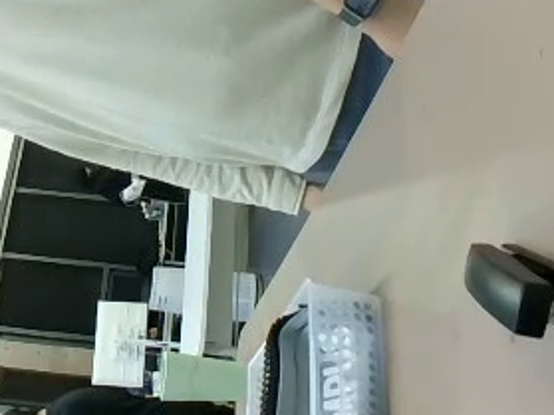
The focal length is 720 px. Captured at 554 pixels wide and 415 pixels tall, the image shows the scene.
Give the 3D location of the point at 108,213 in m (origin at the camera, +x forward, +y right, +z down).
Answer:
(5.785, -1.382, 0.045)

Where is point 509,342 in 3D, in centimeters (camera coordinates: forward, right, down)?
(44.7, 15.3, 8.6)

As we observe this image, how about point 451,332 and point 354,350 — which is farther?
point 354,350

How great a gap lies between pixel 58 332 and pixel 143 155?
16.667ft

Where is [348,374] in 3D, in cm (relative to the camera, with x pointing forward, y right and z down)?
(64.7, 6.8, 15.2)

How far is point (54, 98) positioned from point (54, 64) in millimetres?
52

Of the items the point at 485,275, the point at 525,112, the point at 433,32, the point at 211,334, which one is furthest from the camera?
the point at 211,334

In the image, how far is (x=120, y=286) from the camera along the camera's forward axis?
19.054 feet

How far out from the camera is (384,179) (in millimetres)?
716

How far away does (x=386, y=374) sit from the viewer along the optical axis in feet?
2.119

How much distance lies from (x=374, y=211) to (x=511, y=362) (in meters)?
0.308

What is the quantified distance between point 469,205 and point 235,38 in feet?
1.263

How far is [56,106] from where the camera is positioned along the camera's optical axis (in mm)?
841

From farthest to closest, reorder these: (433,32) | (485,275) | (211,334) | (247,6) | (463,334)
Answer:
(211,334), (247,6), (433,32), (463,334), (485,275)

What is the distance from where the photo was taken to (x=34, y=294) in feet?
18.413

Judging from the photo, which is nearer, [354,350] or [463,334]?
[463,334]

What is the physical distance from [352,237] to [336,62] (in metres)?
0.212

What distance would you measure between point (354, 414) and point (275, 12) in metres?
0.449

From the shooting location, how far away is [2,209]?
540.2cm

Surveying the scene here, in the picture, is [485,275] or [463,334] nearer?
[485,275]

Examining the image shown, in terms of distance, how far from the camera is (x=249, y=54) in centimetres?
81.2

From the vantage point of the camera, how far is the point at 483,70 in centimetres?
52.0

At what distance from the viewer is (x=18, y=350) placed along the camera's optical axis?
18.199 ft
